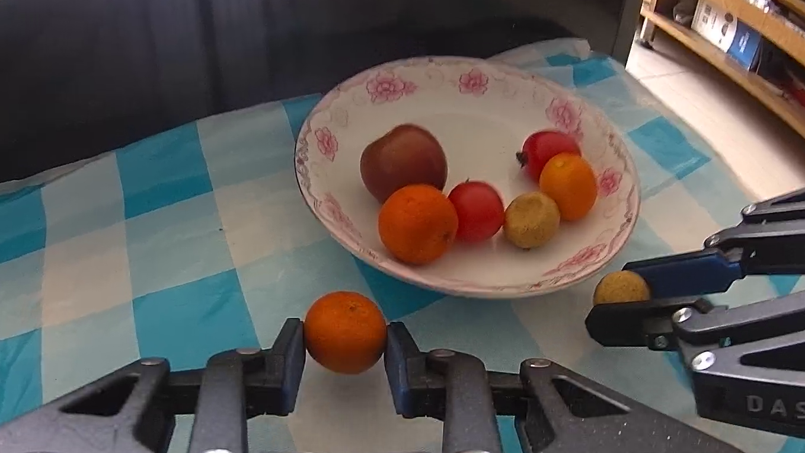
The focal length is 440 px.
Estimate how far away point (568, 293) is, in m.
0.193
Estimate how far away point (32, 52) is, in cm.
19.5
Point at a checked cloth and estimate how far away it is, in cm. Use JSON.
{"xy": [104, 243], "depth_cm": 22.3}
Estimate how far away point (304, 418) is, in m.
0.164
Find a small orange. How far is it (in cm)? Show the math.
Location: (345, 332)
Edge pixels: (345, 290), (345, 375)
Size in pixels = 375 - 290 = 85 px
Actual size ≈ 2.8 cm
Depth = focal length · actual size / size in pixels = 440 · 2.8 / 85 = 14.5 cm
